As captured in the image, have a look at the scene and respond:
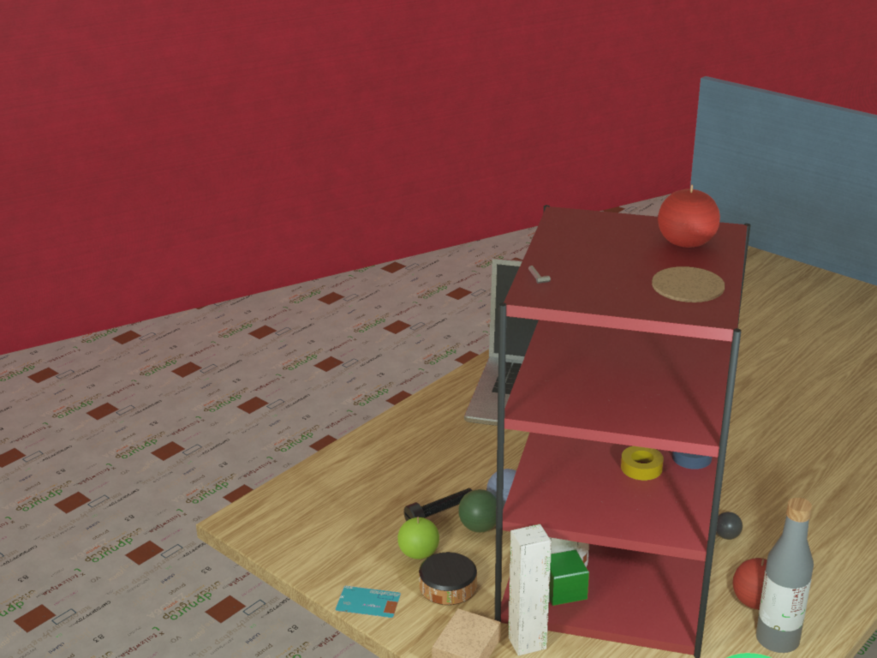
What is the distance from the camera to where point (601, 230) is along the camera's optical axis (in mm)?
1687

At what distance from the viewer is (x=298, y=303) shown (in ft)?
13.832

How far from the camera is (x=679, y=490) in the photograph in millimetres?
1719

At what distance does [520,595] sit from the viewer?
5.385ft

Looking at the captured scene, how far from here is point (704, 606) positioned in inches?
64.61

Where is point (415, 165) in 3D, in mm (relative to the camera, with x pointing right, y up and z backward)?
(-80, 577, -4368)

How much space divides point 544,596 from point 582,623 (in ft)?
0.349

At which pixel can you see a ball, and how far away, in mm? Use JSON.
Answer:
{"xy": [729, 525], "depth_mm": 1882}

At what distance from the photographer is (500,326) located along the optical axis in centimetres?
151.4

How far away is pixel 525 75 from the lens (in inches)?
174.17

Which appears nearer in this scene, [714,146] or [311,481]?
[311,481]

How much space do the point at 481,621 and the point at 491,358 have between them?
0.748 metres

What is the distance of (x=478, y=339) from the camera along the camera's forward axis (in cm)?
398.7

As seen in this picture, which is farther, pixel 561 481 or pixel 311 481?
pixel 311 481

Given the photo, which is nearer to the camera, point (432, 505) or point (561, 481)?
point (561, 481)

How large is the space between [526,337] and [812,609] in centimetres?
78.3

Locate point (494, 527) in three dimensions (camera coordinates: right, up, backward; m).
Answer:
(0.088, -0.312, -1.940)

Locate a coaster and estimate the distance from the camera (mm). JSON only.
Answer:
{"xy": [688, 284], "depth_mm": 1534}

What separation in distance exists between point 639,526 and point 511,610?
0.691 ft
